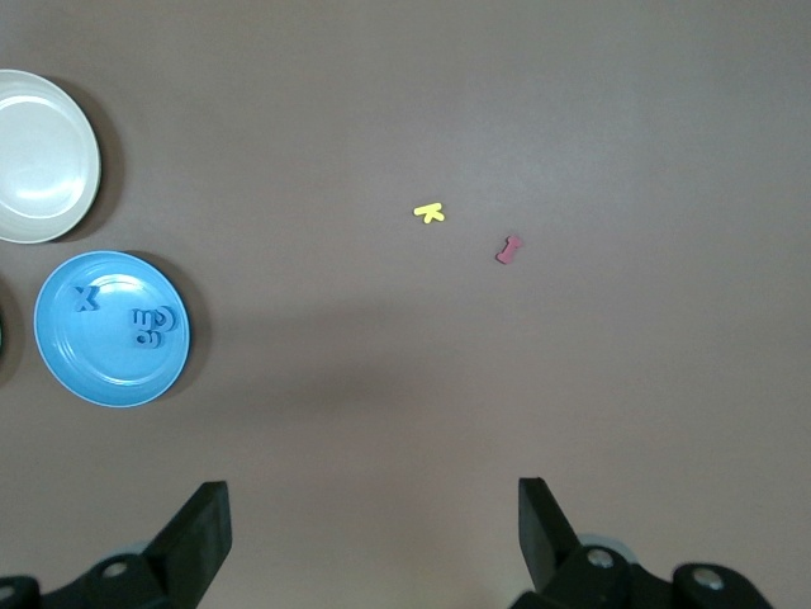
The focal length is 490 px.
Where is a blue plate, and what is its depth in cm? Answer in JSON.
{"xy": [110, 320], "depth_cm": 62.3}
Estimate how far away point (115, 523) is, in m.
0.68
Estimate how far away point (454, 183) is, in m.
0.58
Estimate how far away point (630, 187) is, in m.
0.57
